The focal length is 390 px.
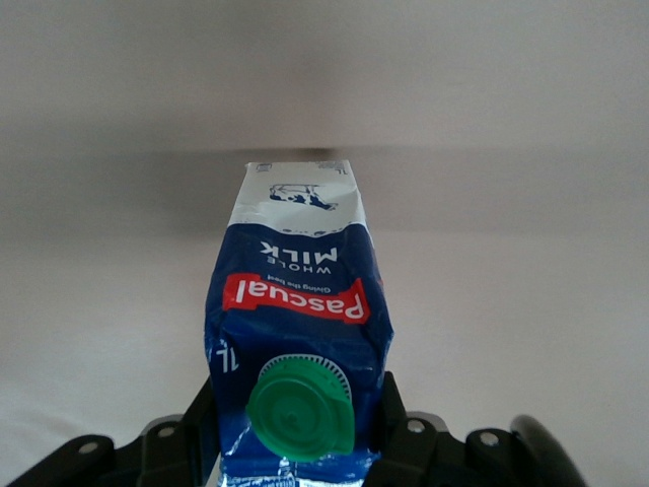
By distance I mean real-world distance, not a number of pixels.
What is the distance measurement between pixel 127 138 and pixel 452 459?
32.3cm

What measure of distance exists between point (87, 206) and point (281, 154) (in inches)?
7.41

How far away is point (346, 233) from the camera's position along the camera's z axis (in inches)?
7.56

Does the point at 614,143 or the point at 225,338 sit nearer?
the point at 225,338

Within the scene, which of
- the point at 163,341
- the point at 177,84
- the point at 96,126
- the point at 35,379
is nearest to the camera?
the point at 177,84

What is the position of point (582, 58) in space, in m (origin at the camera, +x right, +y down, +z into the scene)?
(0.180, -0.131, 0.273)

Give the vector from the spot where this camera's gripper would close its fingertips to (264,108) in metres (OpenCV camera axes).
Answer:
(-0.037, -0.165, 0.136)

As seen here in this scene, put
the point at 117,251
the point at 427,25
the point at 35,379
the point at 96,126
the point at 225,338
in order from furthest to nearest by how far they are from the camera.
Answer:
the point at 35,379
the point at 117,251
the point at 96,126
the point at 427,25
the point at 225,338

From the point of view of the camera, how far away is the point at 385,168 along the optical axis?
0.33 metres

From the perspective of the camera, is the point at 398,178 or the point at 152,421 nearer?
the point at 398,178

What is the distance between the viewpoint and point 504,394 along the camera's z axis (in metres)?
0.51

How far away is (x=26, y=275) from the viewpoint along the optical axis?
409 mm

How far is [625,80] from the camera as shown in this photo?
0.28 meters

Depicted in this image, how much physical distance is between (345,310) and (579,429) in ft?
1.96

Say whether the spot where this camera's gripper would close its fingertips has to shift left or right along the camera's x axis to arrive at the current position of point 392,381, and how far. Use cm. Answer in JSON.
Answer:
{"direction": "right", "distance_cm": 3.5}

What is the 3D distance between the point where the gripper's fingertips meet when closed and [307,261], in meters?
0.05

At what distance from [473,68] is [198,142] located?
217mm

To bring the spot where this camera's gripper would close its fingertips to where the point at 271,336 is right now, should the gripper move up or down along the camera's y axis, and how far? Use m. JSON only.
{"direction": "up", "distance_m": 0.030}

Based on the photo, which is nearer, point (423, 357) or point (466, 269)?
point (466, 269)

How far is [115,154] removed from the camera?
32.5 cm

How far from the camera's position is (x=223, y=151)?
1.055 ft

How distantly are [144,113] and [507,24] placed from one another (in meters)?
0.27

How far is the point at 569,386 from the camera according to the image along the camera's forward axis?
1.633ft

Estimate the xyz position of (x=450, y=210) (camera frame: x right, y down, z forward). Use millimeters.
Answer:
(110, -31, 349)

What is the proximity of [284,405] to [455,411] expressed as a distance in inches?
19.30

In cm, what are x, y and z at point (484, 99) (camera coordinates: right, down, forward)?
(11.8, -10.9, 29.2)

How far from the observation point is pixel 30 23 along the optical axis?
0.27 meters
